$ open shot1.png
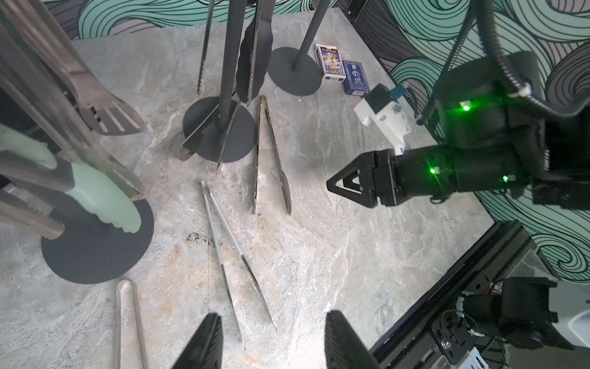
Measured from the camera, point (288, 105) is 54.9 centimetres away.
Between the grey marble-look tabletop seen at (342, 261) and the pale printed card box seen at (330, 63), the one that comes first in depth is the grey marble-look tabletop.
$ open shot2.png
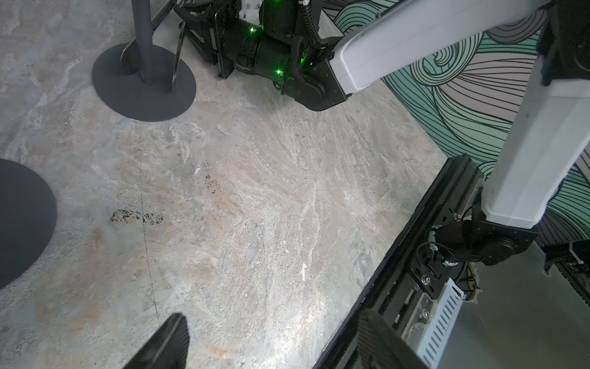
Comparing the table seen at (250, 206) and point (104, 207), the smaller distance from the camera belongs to point (104, 207).
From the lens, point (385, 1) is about 62.6 centimetres away.
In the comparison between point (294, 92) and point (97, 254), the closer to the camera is point (97, 254).
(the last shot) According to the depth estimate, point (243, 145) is 38.4 centimetres from the camera.
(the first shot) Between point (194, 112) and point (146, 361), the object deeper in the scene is point (194, 112).
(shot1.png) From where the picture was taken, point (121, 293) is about 31.5 centimetres away.
